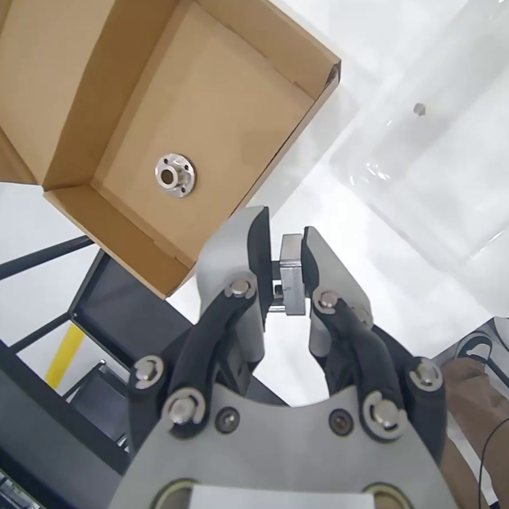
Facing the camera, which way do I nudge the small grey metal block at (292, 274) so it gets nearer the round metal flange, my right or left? Right.
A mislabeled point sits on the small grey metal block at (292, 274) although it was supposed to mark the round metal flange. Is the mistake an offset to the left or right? Right.
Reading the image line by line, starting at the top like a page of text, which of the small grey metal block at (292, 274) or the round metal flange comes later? The small grey metal block.
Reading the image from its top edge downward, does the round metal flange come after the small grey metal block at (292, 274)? No.
